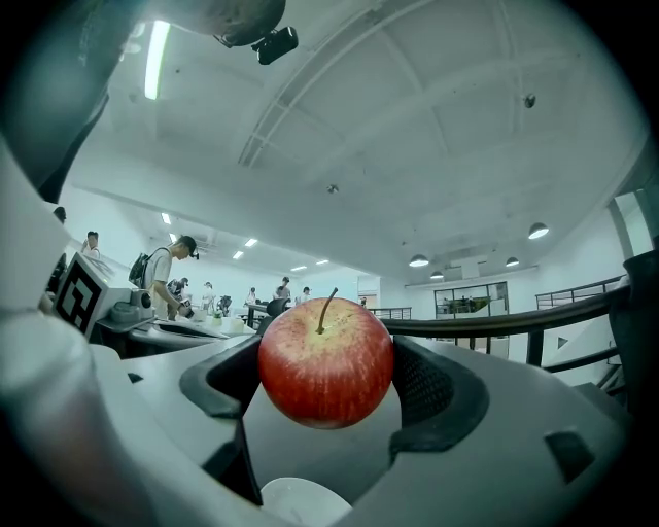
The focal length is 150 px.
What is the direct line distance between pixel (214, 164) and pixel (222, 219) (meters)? 1.07m
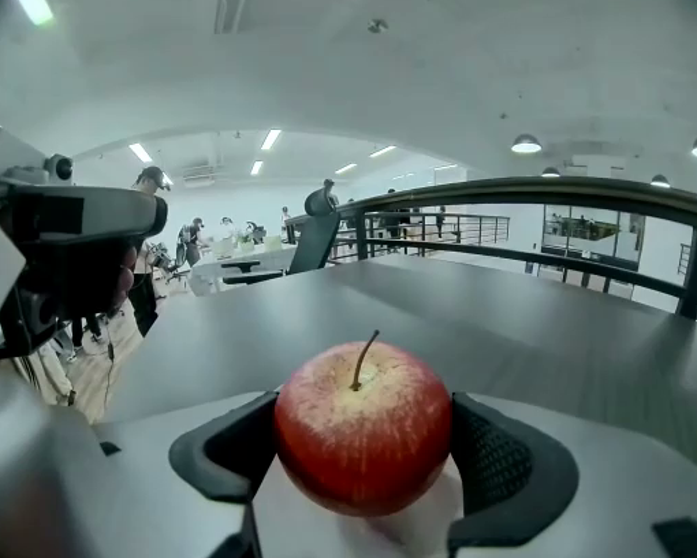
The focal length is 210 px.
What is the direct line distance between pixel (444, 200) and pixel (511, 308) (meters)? 0.56m
